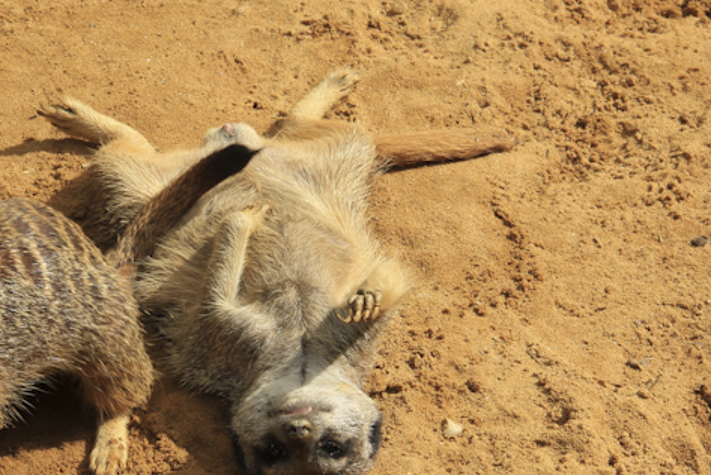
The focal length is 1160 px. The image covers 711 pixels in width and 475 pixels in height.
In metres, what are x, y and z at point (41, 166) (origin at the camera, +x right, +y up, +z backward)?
(-1.24, 0.28, -4.52)

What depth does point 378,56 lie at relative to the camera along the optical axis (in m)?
5.07

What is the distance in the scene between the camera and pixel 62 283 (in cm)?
365

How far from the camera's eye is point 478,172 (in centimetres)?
460

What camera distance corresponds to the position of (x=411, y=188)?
179 inches

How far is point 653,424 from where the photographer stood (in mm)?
3752

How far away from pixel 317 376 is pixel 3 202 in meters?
1.21

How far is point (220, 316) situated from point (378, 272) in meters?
0.58

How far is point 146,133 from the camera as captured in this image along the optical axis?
468 cm

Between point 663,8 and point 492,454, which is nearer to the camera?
point 492,454

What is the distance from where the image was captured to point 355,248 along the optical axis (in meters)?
4.28

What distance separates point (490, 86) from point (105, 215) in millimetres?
1709

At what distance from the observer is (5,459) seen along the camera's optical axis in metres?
3.60

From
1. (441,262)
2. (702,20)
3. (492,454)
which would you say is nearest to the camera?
(492,454)

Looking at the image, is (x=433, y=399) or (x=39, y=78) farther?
(x=39, y=78)

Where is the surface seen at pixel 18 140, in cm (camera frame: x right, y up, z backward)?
(-136, 39, -462)

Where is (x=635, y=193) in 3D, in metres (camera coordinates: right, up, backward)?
(1.06, 0.17, -4.55)

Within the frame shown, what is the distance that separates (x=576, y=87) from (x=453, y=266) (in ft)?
3.91

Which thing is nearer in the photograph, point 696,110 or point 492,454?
point 492,454

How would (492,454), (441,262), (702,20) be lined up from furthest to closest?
(702,20), (441,262), (492,454)

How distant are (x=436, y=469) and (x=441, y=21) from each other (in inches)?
91.3

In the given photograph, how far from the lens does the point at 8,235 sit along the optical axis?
3.68 m

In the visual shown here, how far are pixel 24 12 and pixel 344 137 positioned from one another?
1.66m
